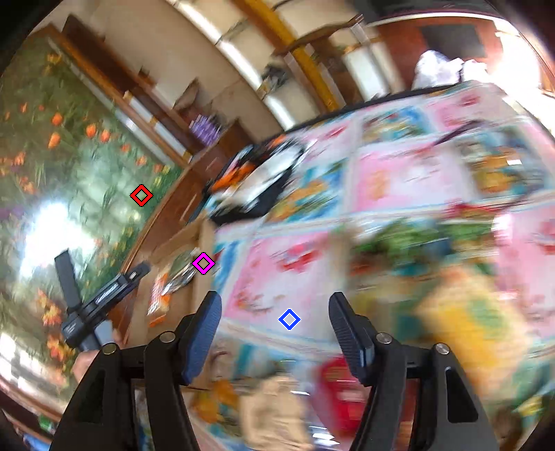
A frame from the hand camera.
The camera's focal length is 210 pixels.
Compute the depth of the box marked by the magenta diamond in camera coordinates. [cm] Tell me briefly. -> Approximately 31.2 cm.
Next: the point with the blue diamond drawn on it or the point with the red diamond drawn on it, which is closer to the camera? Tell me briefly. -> I'd say the point with the blue diamond drawn on it.
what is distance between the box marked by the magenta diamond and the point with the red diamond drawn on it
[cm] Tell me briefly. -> The distance is about 110.1 cm.
